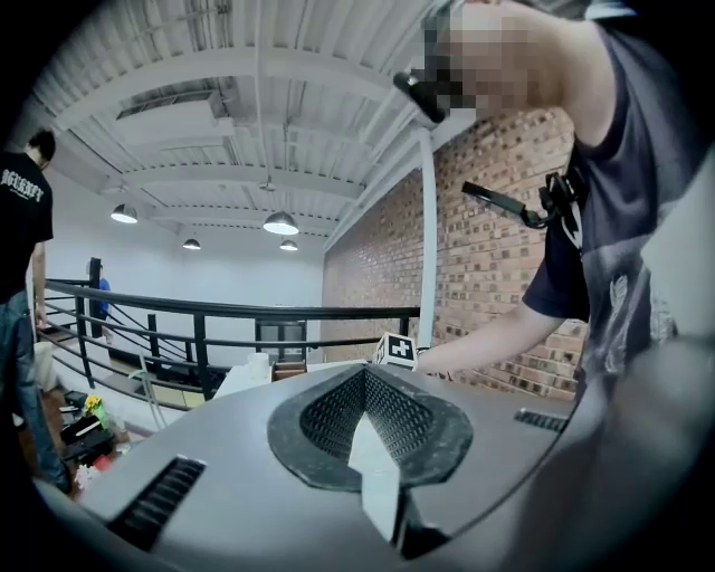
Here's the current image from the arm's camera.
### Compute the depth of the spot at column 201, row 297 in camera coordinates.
4.08 meters

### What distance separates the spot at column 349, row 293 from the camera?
3.13 meters

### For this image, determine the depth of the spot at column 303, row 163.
2.19 meters

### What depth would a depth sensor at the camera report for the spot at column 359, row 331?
2.57 meters

